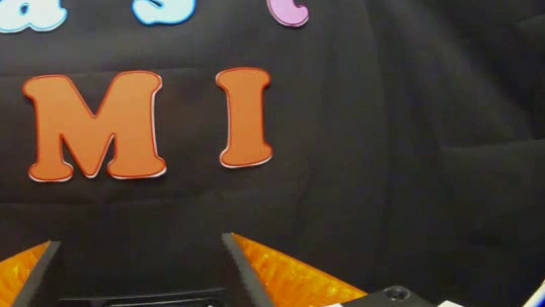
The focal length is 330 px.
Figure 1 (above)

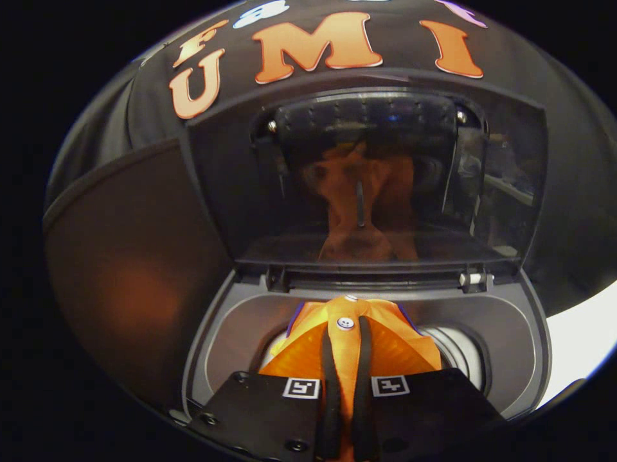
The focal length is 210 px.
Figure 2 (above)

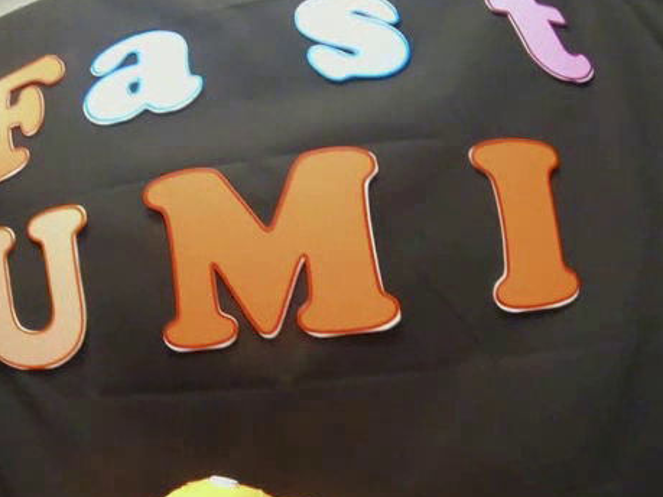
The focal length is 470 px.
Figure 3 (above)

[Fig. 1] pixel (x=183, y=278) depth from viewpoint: 92 centimetres
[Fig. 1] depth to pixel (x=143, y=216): 85 centimetres
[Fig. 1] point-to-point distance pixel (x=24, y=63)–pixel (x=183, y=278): 87 centimetres
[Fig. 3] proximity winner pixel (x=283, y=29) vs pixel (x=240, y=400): Pixel (x=240, y=400)
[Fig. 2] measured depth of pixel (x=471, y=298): 16 centimetres
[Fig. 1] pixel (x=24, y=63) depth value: 65 centimetres
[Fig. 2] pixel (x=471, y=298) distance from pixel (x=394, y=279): 9 centimetres
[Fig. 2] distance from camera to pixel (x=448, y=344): 18 centimetres
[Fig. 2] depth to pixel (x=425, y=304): 18 centimetres
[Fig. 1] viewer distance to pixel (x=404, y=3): 104 centimetres
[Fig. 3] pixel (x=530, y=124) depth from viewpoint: 80 centimetres
